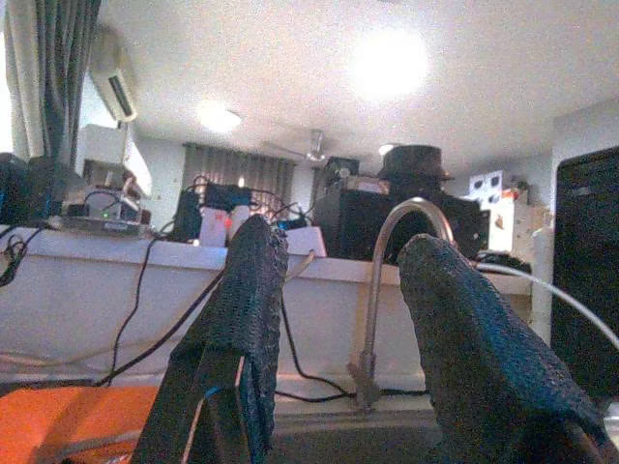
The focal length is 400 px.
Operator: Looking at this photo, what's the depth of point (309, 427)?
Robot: About 54.8 centimetres.
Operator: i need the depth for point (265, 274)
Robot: About 8.1 centimetres.
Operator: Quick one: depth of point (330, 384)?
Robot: About 61.7 centimetres.
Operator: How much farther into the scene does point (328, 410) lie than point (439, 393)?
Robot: About 52.6 centimetres.
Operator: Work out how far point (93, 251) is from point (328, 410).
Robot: About 41.5 centimetres.
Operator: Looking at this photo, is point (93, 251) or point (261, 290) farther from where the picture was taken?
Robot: Point (93, 251).
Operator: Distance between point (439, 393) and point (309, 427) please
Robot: About 53.1 centimetres.
